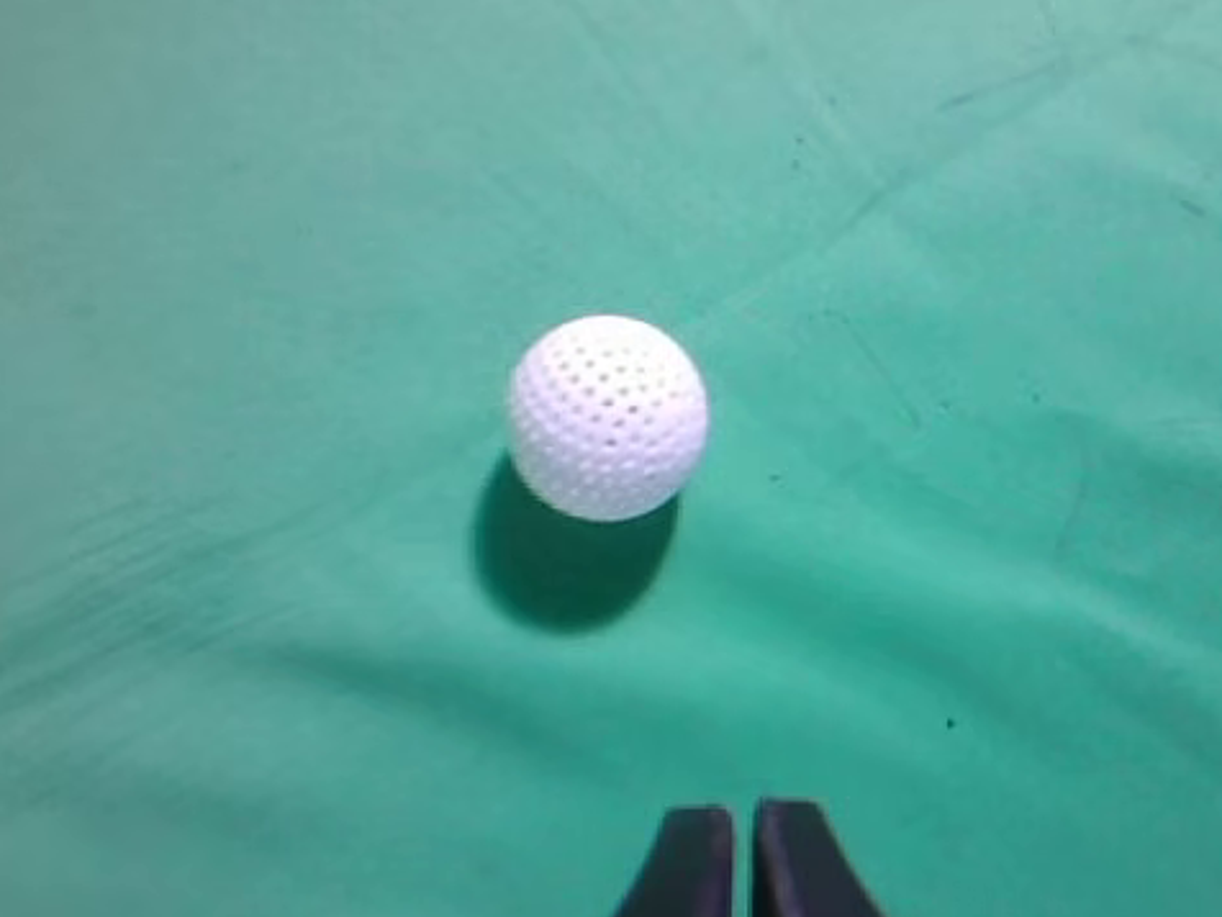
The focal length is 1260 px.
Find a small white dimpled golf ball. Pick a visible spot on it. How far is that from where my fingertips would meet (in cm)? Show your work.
Where the fingertips would meet: at (750, 901), depth ~ 12.0 cm
Small white dimpled golf ball: at (609, 404), depth ~ 23.4 cm
Forward = object depth - fingertip depth = 23.4 - 12.0 = 11.4 cm
Right of the fingertips ~ -2.4 cm
Down from the fingertips ~ -6.2 cm
Total distance = sqrt(forward**2 + right**2 + down**2) = sqrt(11.4**2 + (-2.4)**2 + (-6.2)**2) = 13.2 cm
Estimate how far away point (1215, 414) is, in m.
0.288
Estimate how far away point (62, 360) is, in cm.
27.5
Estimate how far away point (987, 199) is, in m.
0.296
